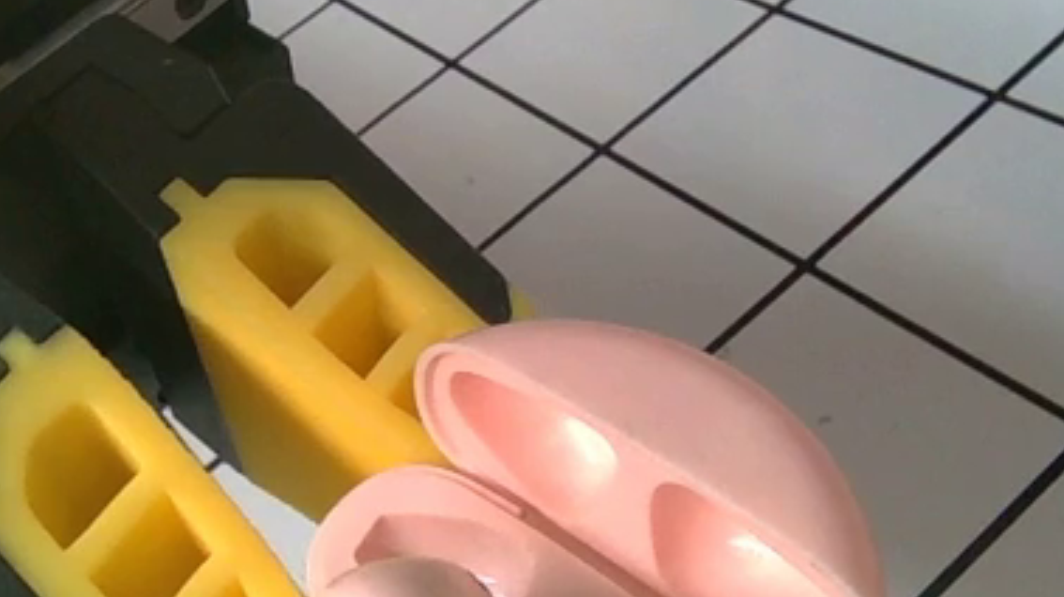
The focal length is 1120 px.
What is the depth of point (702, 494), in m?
0.093
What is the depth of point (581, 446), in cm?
10.3
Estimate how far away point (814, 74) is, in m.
0.431
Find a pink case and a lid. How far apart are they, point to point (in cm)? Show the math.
Pink case: at (643, 519), depth ≈ 9.9 cm
Lid: at (648, 449), depth ≈ 9.4 cm
Offset across the image ≈ 0.7 cm
Depth offset = 9.9 - 9.4 = 0.5 cm
Distance = √(offset across the image² + depth offset²) = √(0.7² + 0.5²) = 0.9 cm
